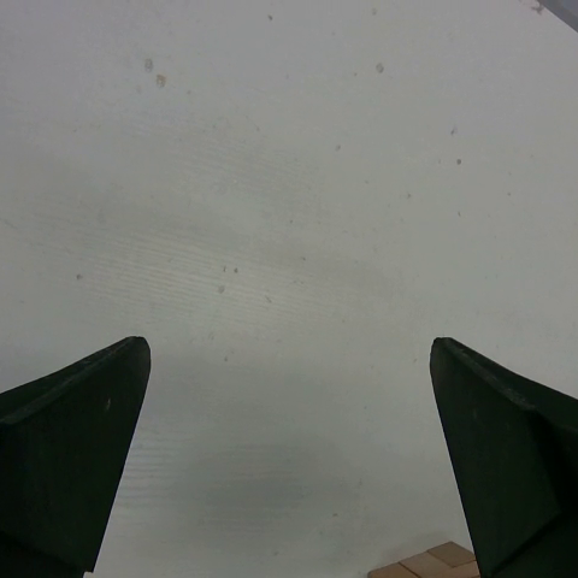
- How far should I advance the hand so its fingertips are level with the brown block located at 449,553? Reply in plain English.
- The remaining forward travel before the fingers are even with the brown block located at 449,553 is 1.2 cm.
- Which direction and how far sideways to align the fingertips with the brown block located at 449,553? Reply in plain English.
- I need to move sideways to line up with the brown block located at 449,553, and the move is 12.0 cm right.
